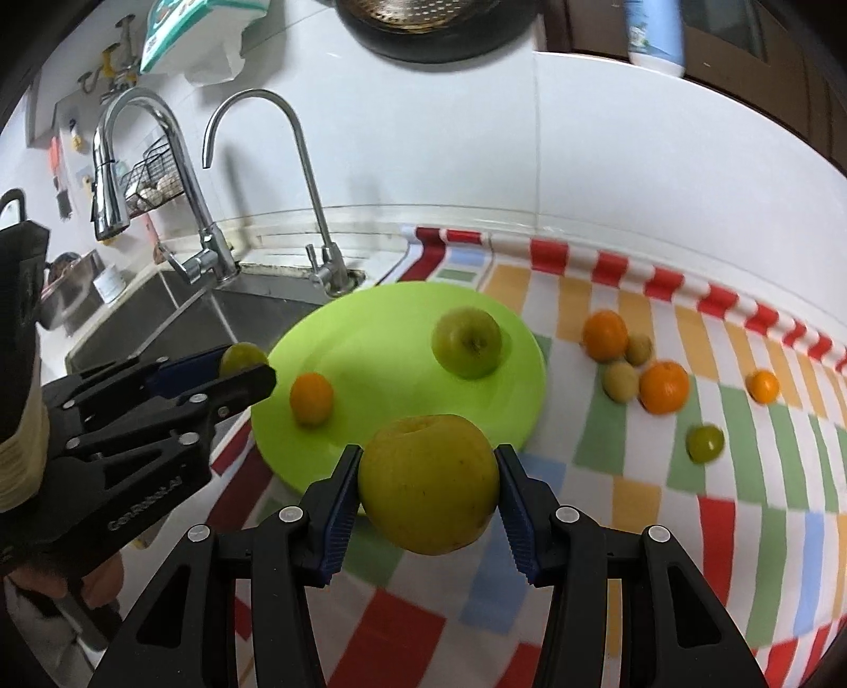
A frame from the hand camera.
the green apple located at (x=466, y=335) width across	0.05 metres
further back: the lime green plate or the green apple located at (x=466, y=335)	The lime green plate
